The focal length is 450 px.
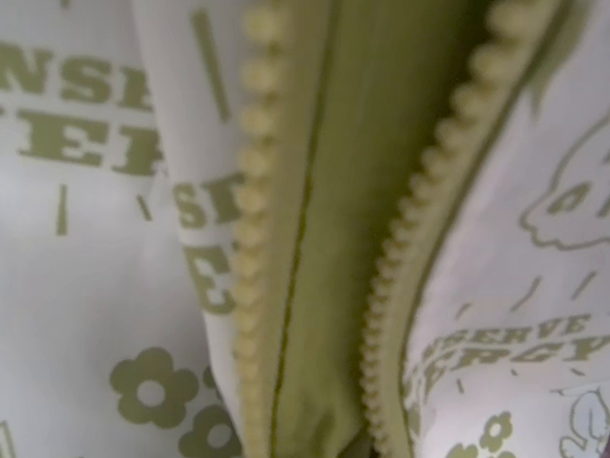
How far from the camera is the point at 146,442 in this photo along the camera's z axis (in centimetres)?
9.0

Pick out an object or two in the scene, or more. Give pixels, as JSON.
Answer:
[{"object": "zipper", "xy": [425, 169]}]

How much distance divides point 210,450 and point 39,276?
2.00 inches

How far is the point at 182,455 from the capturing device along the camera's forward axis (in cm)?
9.4

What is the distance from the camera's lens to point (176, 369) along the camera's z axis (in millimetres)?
88

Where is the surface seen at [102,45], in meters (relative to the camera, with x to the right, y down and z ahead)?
(-0.028, -0.024, 0.062)

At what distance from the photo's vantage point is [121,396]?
85 mm

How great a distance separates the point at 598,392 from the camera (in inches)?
5.44

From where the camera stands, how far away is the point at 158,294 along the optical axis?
8.1 cm

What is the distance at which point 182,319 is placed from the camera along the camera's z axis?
0.09m

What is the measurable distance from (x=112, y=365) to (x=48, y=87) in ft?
0.15

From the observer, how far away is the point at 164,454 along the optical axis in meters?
0.09

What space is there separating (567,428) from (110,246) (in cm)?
13.9

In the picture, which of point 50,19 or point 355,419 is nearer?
point 50,19

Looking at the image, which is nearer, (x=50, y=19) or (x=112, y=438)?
(x=50, y=19)

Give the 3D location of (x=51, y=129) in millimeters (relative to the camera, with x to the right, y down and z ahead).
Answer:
(-37, -13, 65)

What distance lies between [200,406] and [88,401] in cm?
2.2

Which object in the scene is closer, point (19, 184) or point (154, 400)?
point (19, 184)
